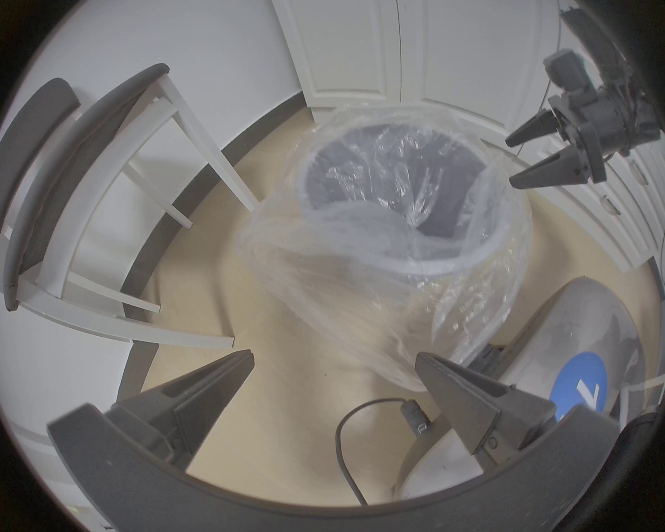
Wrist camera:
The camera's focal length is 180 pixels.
Q1. Find out if the surface at (254, 404) is farther than 50 cm from the camera
Write 1 for yes and 0 for no.
A1. 0

Q2. At what distance from the camera does the surface at (320, 368) appear? Roughly is fine.
A2. 32 cm

Q3. How far from the camera would you say the surface at (324, 383) is? Roughly is fine.
A3. 31 cm

Q4. Taking depth into account, what's the distance between the surface at (310, 167) and the surface at (320, 368)? Roughly is fine.
A4. 34 cm

Q5. What is the distance between the camera and the surface at (273, 125)? Roughly is fine.
A5. 71 cm

Q6. What is the distance between the camera and the surface at (310, 167)? Roughly is fine.
A6. 19 cm

Q7. At what distance from the camera does the surface at (185, 148) appear? Roughly is fine.
A7. 46 cm

